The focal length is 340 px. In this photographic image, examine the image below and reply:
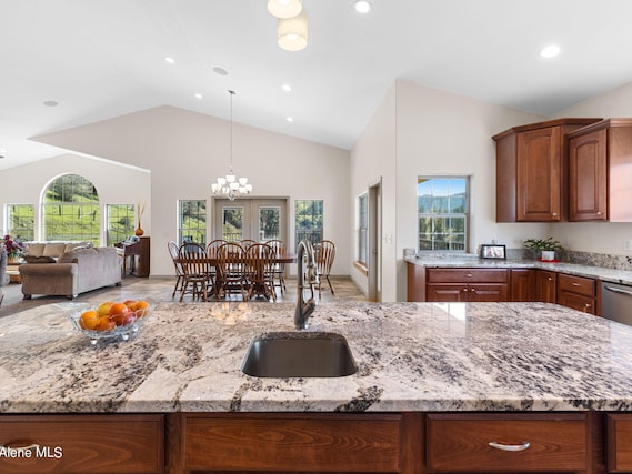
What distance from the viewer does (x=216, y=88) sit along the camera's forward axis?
18.4 ft

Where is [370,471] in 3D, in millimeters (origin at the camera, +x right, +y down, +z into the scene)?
(120, 522, 754)

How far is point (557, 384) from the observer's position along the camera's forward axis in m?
0.82

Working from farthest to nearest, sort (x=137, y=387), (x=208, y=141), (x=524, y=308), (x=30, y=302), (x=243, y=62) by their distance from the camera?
(x=208, y=141) > (x=30, y=302) > (x=243, y=62) > (x=524, y=308) > (x=137, y=387)

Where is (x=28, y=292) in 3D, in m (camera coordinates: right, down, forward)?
(-4.62, 0.89, 5.21)

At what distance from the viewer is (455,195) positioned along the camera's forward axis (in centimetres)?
419

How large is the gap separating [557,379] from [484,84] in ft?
12.1

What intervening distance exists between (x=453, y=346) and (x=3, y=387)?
1.20m

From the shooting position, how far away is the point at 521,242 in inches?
161

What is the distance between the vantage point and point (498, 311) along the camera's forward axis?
5.17 feet

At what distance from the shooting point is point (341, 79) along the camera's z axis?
4.11m

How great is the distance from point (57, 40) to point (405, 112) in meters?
4.74

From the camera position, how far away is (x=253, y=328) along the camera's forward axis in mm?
1281

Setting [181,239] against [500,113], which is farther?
[181,239]

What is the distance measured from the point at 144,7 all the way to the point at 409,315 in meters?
4.31

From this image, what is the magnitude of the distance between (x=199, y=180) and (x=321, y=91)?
3957mm

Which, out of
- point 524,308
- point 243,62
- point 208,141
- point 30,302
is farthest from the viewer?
point 208,141

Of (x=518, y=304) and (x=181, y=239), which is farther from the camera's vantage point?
(x=181, y=239)

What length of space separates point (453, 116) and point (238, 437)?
4167mm

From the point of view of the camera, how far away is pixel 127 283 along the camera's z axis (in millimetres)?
6872

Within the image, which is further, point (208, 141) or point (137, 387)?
point (208, 141)

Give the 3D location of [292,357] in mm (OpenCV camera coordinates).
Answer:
(-87, 440, 1220)

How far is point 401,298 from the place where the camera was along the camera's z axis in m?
4.02
